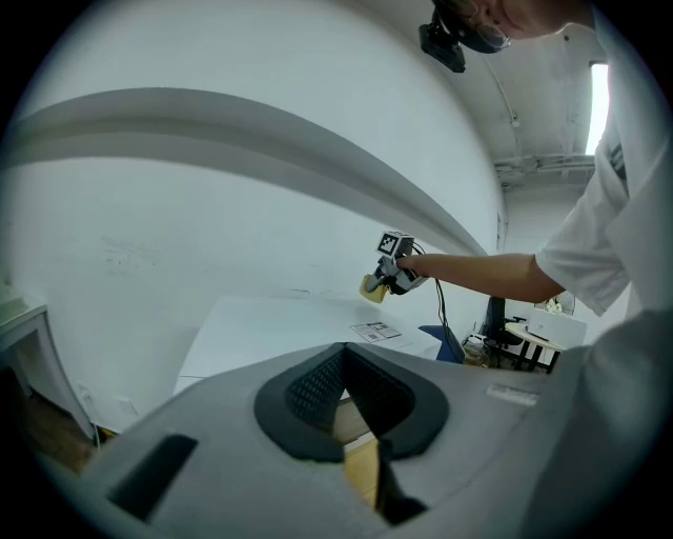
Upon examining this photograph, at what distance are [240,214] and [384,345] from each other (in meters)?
0.525

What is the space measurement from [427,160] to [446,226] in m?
0.538

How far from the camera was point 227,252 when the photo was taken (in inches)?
16.99

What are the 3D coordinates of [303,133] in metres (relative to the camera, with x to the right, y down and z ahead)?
(-0.110, -0.422, 0.399)

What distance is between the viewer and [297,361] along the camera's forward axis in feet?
0.267

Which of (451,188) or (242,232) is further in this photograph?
(451,188)

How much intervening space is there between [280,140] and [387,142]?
386mm

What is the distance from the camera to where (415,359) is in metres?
0.079

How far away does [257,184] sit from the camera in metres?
0.447

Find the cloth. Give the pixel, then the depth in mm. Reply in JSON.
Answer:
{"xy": [378, 296], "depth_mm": 467}

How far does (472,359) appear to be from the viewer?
5.077 feet

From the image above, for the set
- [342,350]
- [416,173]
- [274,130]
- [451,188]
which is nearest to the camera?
[342,350]

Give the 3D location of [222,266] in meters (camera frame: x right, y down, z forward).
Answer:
(-0.361, -0.005, 0.428)

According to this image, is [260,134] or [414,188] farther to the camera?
[414,188]

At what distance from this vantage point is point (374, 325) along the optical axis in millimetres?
341

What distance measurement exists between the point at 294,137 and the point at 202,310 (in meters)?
0.630

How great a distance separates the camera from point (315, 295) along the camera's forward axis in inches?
23.57

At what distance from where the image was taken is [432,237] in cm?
96.6
